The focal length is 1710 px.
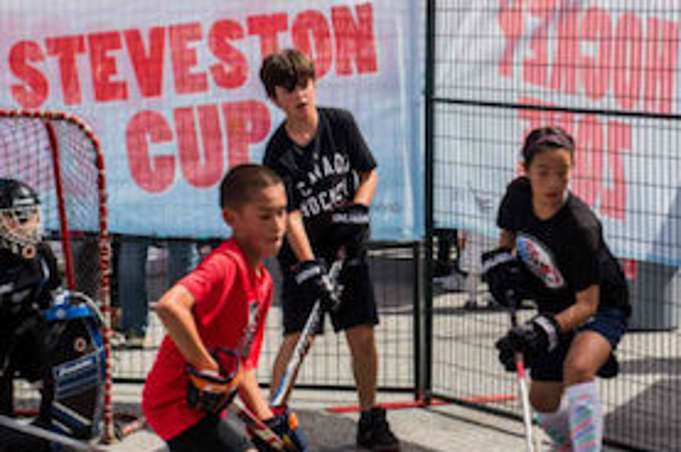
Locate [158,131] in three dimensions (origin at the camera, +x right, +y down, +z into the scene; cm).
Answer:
(-103, -54, 966)

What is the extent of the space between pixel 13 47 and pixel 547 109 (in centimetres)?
327

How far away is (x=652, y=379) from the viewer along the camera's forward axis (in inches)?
381

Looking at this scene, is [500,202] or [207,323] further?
[500,202]

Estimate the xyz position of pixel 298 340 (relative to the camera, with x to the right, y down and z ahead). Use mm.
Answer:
(-200, 546, 8139)

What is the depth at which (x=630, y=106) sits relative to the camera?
813 cm

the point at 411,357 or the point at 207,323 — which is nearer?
the point at 207,323

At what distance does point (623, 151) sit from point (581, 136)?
0.29m

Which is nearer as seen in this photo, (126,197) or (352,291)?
(352,291)

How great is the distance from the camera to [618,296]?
7453mm

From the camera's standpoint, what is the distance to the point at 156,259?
14.4 m

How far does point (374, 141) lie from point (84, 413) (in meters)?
2.21

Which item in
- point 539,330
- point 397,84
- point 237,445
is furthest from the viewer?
point 397,84

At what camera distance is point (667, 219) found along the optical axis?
798 centimetres

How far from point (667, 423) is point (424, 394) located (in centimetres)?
134

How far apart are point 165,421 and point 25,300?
105 inches

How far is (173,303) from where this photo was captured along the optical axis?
553 centimetres

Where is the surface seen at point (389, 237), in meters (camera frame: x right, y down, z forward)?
(0.27, 0.06, 9.24)

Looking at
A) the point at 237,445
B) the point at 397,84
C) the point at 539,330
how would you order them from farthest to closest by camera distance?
the point at 397,84
the point at 539,330
the point at 237,445

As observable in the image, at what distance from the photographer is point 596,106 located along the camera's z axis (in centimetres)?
829

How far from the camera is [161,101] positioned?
962cm

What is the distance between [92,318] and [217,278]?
2745 mm

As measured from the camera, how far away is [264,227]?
5.80 meters
